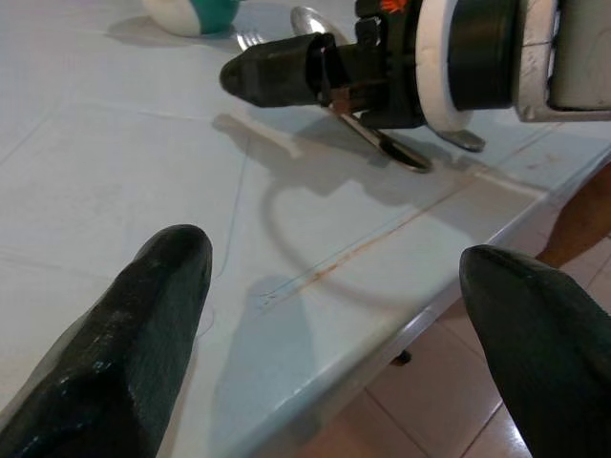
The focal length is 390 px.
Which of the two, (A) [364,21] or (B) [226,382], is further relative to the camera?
(A) [364,21]

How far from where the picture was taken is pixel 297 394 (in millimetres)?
111

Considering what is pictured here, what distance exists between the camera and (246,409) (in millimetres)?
106

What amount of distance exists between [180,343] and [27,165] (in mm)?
148

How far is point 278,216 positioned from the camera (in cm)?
16.4

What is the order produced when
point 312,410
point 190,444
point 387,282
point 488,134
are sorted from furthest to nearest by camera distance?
point 488,134
point 387,282
point 312,410
point 190,444

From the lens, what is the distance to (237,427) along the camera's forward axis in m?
0.102

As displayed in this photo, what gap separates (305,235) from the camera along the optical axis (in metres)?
0.157

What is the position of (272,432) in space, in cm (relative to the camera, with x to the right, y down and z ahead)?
(-1.0, 5.6, 10.7)

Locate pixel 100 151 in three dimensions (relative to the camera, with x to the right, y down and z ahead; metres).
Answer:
(-0.101, -0.037, 0.186)

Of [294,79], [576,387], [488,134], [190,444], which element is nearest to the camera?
[576,387]

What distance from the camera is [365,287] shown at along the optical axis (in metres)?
0.141

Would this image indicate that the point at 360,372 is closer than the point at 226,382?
No

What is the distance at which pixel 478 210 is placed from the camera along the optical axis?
0.177 metres

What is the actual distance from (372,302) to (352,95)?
0.093m

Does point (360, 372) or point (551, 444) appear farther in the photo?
point (360, 372)

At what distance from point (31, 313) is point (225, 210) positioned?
0.249 ft

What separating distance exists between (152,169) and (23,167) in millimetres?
56

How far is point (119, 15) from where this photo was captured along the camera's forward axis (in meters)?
0.326

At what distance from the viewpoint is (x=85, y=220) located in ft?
0.497

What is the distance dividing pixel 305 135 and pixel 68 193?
11.7cm

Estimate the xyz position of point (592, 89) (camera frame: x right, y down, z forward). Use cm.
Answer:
(9.3, -4.6, 12.7)

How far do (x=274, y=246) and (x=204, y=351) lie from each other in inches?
1.93
